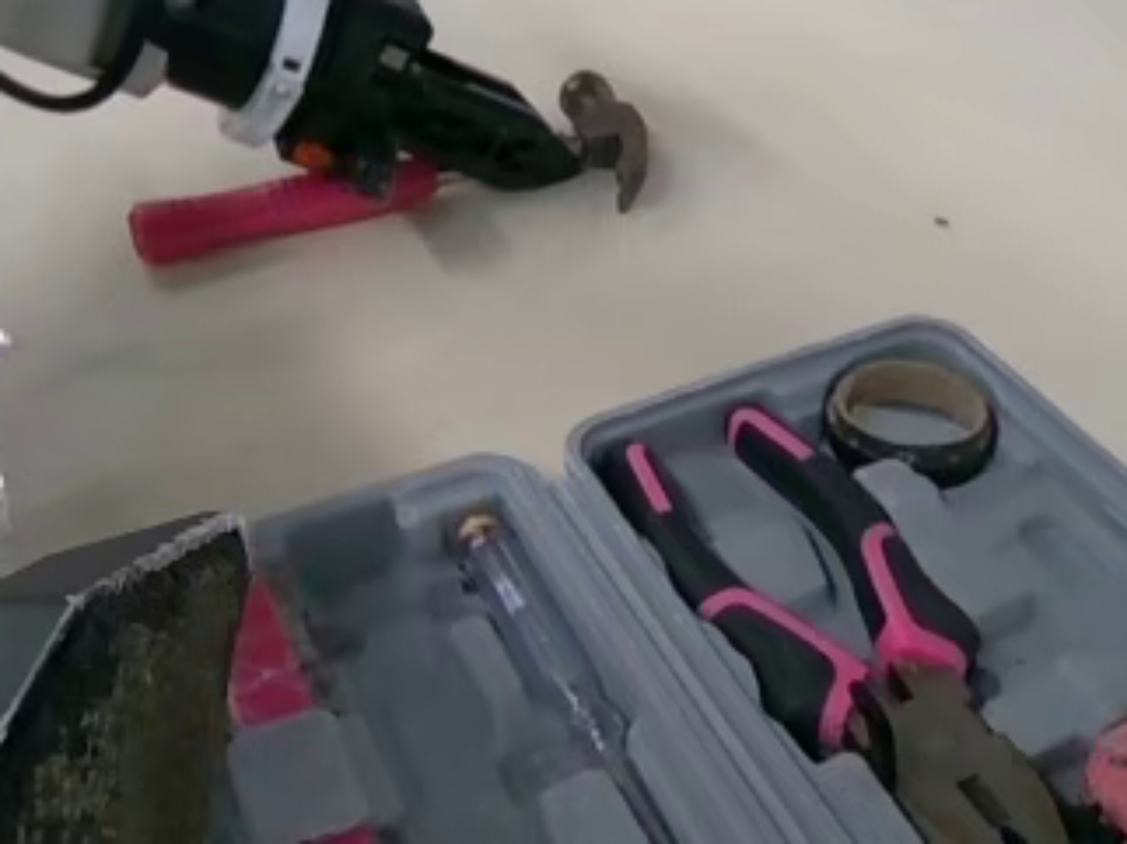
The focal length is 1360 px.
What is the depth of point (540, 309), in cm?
41.7
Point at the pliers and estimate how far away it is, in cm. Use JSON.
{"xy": [967, 789], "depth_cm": 26.4}
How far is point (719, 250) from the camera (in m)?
0.437
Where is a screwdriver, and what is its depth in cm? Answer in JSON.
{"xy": [540, 646], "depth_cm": 30.1}
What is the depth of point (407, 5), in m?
0.426
